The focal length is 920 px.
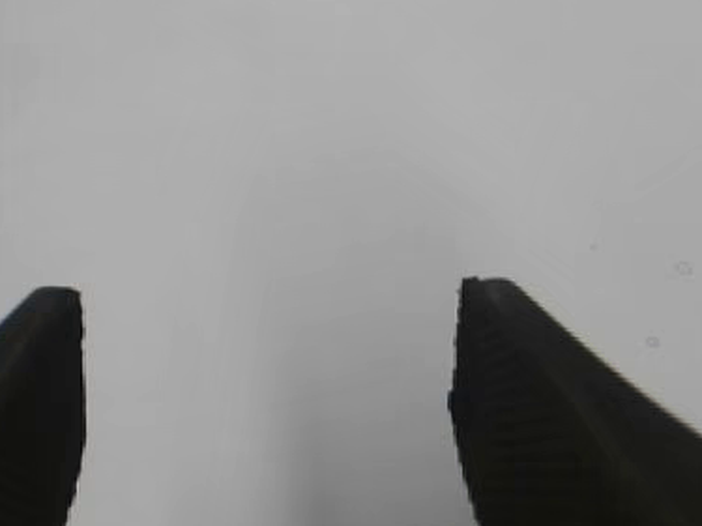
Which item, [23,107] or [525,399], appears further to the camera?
[23,107]

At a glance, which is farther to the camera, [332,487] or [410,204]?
[410,204]

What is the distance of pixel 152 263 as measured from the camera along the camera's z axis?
376 mm

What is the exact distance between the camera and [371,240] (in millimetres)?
380

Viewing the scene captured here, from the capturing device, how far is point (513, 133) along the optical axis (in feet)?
1.33

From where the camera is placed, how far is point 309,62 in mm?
428

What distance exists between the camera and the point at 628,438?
0.280ft

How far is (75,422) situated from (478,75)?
33.7cm

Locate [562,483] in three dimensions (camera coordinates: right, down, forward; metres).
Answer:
(0.019, 0.020, 0.089)

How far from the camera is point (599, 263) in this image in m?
0.37

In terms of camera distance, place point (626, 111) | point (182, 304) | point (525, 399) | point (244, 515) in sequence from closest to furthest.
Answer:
point (525, 399) < point (244, 515) < point (182, 304) < point (626, 111)

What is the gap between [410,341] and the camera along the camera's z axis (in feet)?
1.18

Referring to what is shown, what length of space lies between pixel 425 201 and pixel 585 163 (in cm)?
7.0

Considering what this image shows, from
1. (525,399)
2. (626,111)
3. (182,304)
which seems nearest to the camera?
(525,399)

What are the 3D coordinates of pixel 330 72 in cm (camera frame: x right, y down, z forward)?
(-0.9, -8.9, 42.5)

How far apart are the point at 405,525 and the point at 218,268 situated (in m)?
0.12

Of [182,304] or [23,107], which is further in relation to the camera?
[23,107]

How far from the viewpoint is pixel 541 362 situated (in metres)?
0.10

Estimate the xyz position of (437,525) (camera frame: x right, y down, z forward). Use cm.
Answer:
(2.8, 8.7, 32.6)

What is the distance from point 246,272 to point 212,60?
11.8 cm

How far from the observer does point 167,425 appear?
1.125 feet

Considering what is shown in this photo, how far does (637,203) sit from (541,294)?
2.37 inches

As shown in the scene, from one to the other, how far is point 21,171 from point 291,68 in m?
0.13
